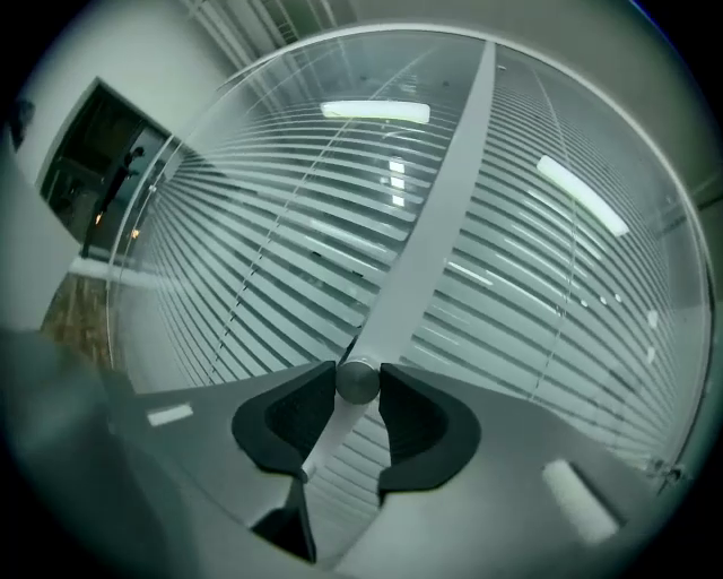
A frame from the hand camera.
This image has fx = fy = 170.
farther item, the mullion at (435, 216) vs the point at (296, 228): point at (296, 228)
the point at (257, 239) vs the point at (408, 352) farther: point at (257, 239)
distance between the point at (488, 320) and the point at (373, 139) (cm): 24.6
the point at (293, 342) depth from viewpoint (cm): 16.4
